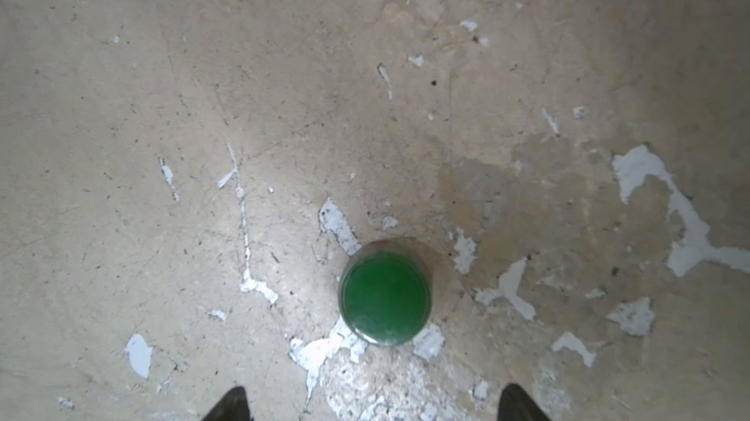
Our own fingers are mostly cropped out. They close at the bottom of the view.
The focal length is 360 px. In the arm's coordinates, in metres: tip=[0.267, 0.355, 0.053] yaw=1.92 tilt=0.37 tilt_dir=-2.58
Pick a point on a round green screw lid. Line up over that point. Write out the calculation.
Round green screw lid: pixel (386, 292)
Spot straight below the gripper: (382, 346)
Offset right in the picture ≈ 0.001 m
Offset up in the picture ≈ 0.019 m
Picture right, in the arm's axes = (cos(yaw), sin(yaw)) = (cos(1.92), sin(1.92)) = (-0.342, 0.940)
Picture up, in the arm's axes = (-sin(yaw), cos(yaw)) = (-0.940, -0.342)
Move = offset right * picture right + offset up * picture up = 0.001 * (-0.342, 0.940) + 0.019 * (-0.940, -0.342) = (-0.018, -0.006) m
New position = tip + move = (0.267, 0.355) + (-0.018, -0.006) = (0.249, 0.349) m
Distance to move = sqrt((-0.018)^2 + (-0.006)^2) = 0.019 m
Already lined up (within 0.02 m)? 0.019 < 0.02, so yes
